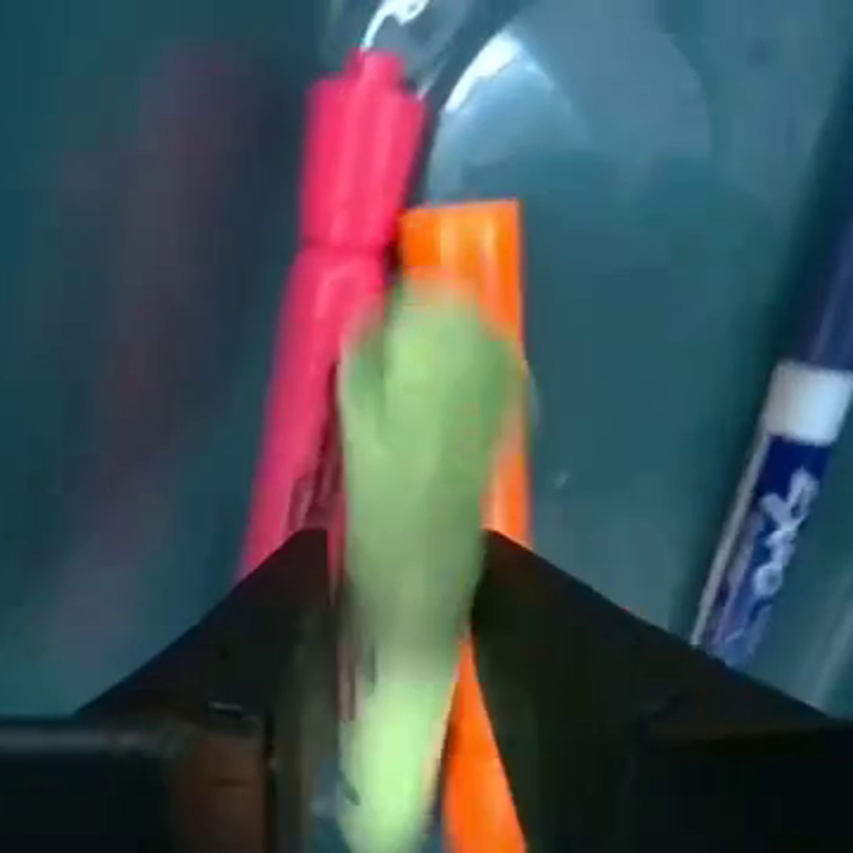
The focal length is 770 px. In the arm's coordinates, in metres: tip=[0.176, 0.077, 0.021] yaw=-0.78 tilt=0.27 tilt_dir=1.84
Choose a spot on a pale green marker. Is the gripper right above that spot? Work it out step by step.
Pale green marker: pixel (411, 451)
Spot straight below the gripper: (403, 568)
Error right in the image ~ 0.002 m
Error up in the image ~ 0.019 m
Image right, in the arm's axes = (cos(yaw), sin(yaw)) = (cos(-0.78), sin(-0.78)) = (0.711, -0.703)
Image up, in the arm's axes = (-sin(yaw), cos(yaw)) = (0.703, 0.711)
Move = error right * image right + error up * image up = 0.002 * (0.711, -0.703) + 0.019 * (0.703, 0.711) = (0.015, 0.012) m
Target = tip + move = (0.176, 0.077) + (0.015, 0.012) = (0.191, 0.089) m
Length of the move = sqrt(0.015**2 + 0.012**2) = 0.019 m
Lined up (within 0.02 m)? 0.019 < 0.02, so yes
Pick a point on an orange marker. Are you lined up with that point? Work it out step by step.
Orange marker: pixel (482, 264)
Spot straight below the gripper: (403, 568)
Error right in the image ~ 0.008 m
Error up in the image ~ 0.042 m
Image right, in the arm's axes = (cos(yaw), sin(yaw)) = (cos(-0.78), sin(-0.78)) = (0.711, -0.703)
Image up, in the arm's axes = (-sin(yaw), cos(yaw)) = (0.703, 0.711)
Move = error right * image right + error up * image up = 0.008 * (0.711, -0.703) + 0.042 * (0.703, 0.711) = (0.035, 0.024) m
Target = tip + move = (0.176, 0.077) + (0.035, 0.024) = (0.211, 0.101) m
Length of the move = sqrt(0.035**2 + 0.024**2) = 0.042 m
Lined up (within 0.02 m)? 0.042 >= 0.02, so no
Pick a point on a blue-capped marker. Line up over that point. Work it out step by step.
Blue-capped marker: pixel (825, 356)
Spot straight below the gripper: (403, 568)
Error right in the image ~ 0.061 m
Error up in the image ~ 0.028 m
Image right, in the arm's axes = (cos(yaw), sin(yaw)) = (cos(-0.78), sin(-0.78)) = (0.711, -0.703)
Image up, in the arm's axes = (-sin(yaw), cos(yaw)) = (0.703, 0.711)
Move = error right * image right + error up * image up = 0.061 * (0.711, -0.703) + 0.028 * (0.703, 0.711) = (0.063, -0.023) m
Target = tip + move = (0.176, 0.077) + (0.063, -0.023) = (0.239, 0.054) m
Length of the move = sqrt(0.063**2 + (-0.023)**2) = 0.067 m
Lined up to begin with (within 0.02 m)? 0.067 >= 0.02, so no
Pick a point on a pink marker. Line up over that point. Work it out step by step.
Pink marker: pixel (340, 311)
Spot straight below the gripper: (403, 568)
Error right in the image ~ -0.012 m
Error up in the image ~ 0.035 m
Image right, in the arm's axes = (cos(yaw), sin(yaw)) = (cos(-0.78), sin(-0.78)) = (0.711, -0.703)
Image up, in the arm's axes = (-sin(yaw), cos(yaw)) = (0.703, 0.711)
Move = error right * image right + error up * image up = -0.012 * (0.711, -0.703) + 0.035 * (0.703, 0.711) = (0.016, 0.033) m
Target = tip + move = (0.176, 0.077) + (0.016, 0.033) = (0.192, 0.110) m
Length of the move = sqrt(0.016**2 + 0.033**2) = 0.037 m
Lined up to begin with (within 0.02 m)? 0.037 >= 0.02, so no
